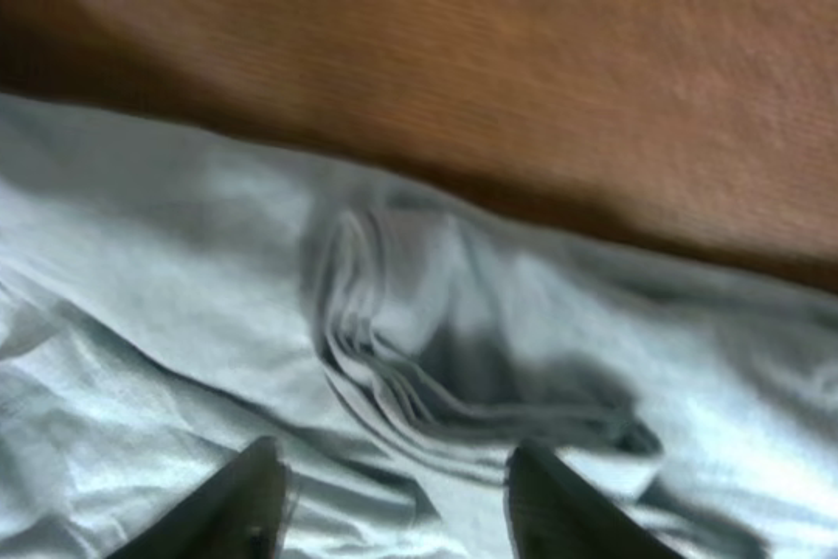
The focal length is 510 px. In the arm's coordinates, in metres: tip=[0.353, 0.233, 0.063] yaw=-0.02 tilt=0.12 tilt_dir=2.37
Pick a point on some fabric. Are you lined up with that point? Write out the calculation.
Fabric: at (190, 292)
Spot straight below the gripper: (409, 351)
Error right in the picture: about -0.058 m
Error up in the picture: about 0.015 m
Picture right, in the arm's axes = (cos(yaw), sin(yaw)) = (cos(-0.02), sin(-0.02)) = (1.000, -0.020)
Picture up, in the arm's axes = (-sin(yaw), cos(yaw)) = (0.020, 1.000)
Move = error right * picture right + error up * picture up = -0.058 * (1.000, -0.020) + 0.015 * (0.020, 1.000) = (-0.058, 0.016) m
Goal = tip + move = (0.353, 0.233) + (-0.058, 0.016) = (0.295, 0.249) m
Length of the move = sqrt((-0.058)^2 + 0.016^2) = 0.060 m
Lined up (within 0.02 m)? 0.060 >= 0.02, so no
